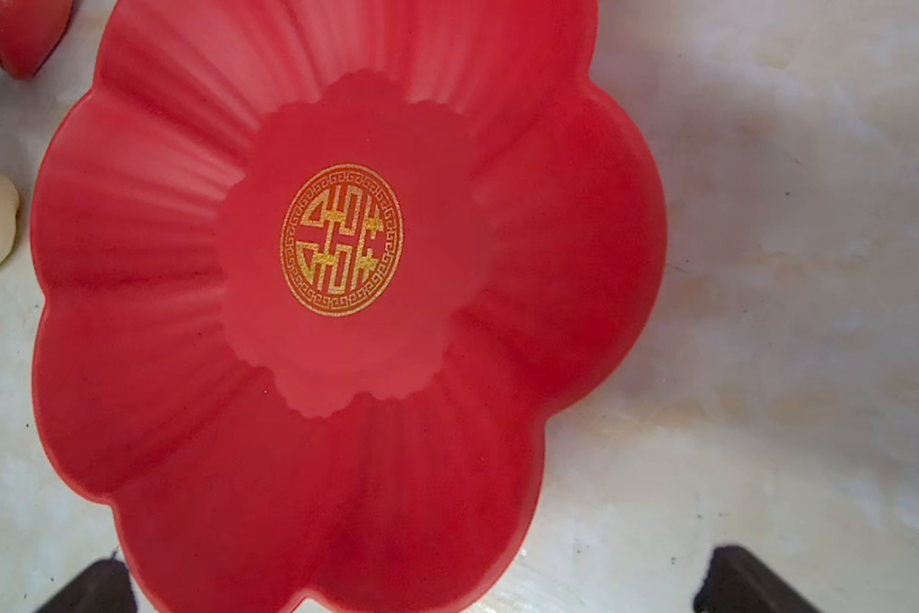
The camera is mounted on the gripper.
> Along the image's horizontal axis, which side of the jaws does the red flower-shaped fruit bowl located at column 349, row 211 fall on?
[1] right [2] left
[2] left
> If we drive the gripper forward 400 mm, do the fingertips stop short of the point where they'd be even with the red flower-shaped fruit bowl located at column 349, row 211?
[1] No [2] Yes
[1] No
